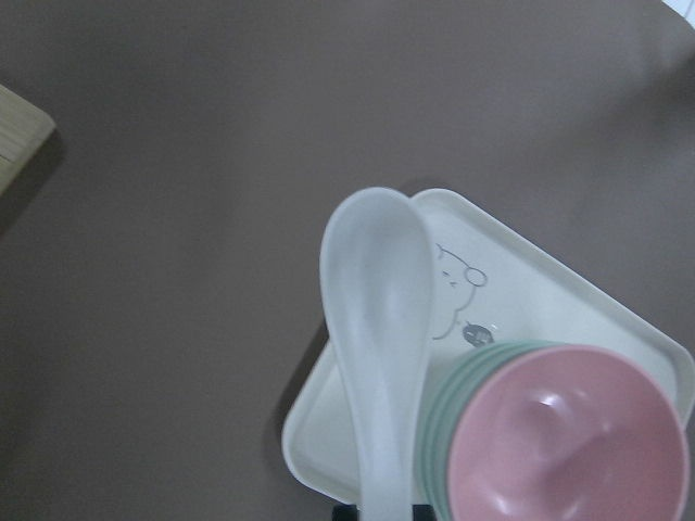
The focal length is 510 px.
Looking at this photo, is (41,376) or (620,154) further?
(620,154)

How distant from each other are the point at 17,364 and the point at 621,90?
1.617 feet

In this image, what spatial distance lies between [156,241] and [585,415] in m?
0.285

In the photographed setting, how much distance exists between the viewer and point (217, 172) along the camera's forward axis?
32.3 cm

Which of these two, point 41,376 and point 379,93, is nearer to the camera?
point 41,376

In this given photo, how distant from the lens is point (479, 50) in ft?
1.288

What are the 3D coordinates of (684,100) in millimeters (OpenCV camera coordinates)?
(307, -149, 458)

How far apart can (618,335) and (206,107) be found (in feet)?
1.175

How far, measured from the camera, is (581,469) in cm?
31.6

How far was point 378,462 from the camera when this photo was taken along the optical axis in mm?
152

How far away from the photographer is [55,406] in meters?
0.284

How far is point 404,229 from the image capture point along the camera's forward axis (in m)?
0.297

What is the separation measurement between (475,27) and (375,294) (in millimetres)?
300

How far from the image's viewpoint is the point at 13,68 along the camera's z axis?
29.2cm

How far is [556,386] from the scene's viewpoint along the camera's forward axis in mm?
311

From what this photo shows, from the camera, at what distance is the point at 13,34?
29.4 cm

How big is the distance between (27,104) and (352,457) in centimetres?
28.8

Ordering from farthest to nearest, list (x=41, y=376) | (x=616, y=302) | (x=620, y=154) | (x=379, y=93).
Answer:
1. (x=620, y=154)
2. (x=616, y=302)
3. (x=379, y=93)
4. (x=41, y=376)

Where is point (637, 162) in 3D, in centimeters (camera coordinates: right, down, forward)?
(24.9, -8.7, 43.4)

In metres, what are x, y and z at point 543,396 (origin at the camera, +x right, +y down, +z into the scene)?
(0.124, 0.085, 0.320)

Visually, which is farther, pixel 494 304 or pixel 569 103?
pixel 569 103

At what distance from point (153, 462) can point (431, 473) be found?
161 mm

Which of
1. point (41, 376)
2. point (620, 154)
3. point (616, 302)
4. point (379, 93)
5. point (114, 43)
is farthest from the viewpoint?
point (620, 154)
